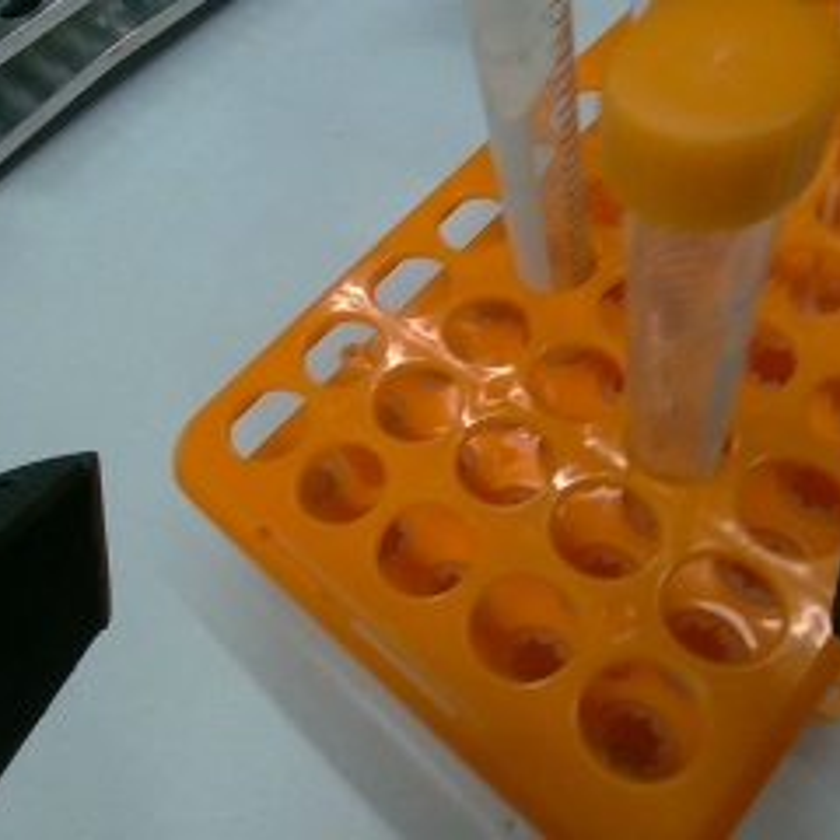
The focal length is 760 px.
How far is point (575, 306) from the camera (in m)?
0.159
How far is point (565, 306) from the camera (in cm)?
15.9
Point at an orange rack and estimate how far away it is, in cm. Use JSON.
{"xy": [579, 603], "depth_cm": 12.7}
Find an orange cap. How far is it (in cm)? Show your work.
Position in the image: (722, 64)
Opposite edges: (603, 115), (831, 115)
Size in pixels = 831 - 603 = 228 px
Physical size ≈ 2.0 cm
Depth = focal length * physical size / size in pixels = 760 * 2.0 / 228 = 6.7 cm
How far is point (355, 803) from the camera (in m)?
0.163
